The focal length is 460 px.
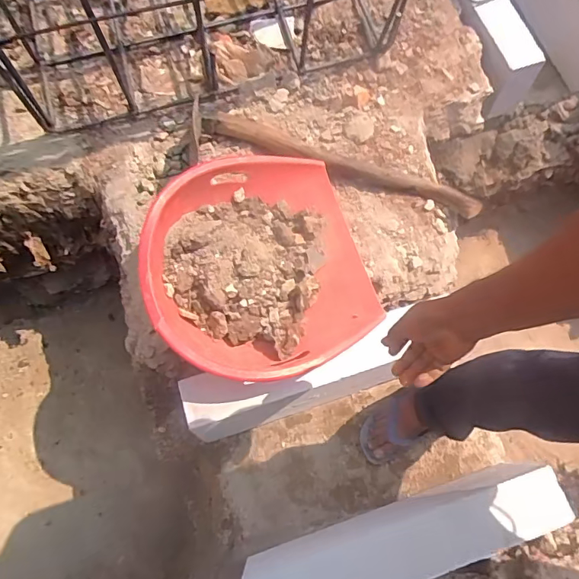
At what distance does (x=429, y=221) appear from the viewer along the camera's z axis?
3.474 ft

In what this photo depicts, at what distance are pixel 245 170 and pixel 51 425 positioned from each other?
1.394 metres

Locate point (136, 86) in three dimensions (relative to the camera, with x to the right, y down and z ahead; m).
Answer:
(-0.394, -0.523, 1.186)

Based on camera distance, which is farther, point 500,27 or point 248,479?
point 500,27

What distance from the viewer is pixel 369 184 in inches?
42.17

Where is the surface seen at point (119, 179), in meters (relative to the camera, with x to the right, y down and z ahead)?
(-0.415, -0.268, 1.121)

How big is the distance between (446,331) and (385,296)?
1.479 feet

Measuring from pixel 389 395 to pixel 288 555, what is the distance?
1.398 ft

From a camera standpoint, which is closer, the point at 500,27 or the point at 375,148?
the point at 375,148

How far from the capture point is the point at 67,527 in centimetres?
164.0

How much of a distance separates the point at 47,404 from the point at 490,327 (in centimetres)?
177.5

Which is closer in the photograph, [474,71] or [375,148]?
[375,148]

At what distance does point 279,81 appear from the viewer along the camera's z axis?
119.2 centimetres

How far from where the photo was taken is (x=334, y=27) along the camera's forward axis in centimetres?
128.3

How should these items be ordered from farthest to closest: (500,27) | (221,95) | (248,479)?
(500,27), (221,95), (248,479)

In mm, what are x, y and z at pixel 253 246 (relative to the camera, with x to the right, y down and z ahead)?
(-73, -86, 922)

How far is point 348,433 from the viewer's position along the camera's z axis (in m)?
1.088

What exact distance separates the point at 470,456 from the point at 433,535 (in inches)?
11.73

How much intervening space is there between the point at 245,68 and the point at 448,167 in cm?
73.3

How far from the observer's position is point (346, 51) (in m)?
1.257

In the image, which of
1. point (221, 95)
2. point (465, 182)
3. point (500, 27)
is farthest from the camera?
point (465, 182)

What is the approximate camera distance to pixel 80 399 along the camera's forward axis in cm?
178.9

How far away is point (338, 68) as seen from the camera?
1229mm
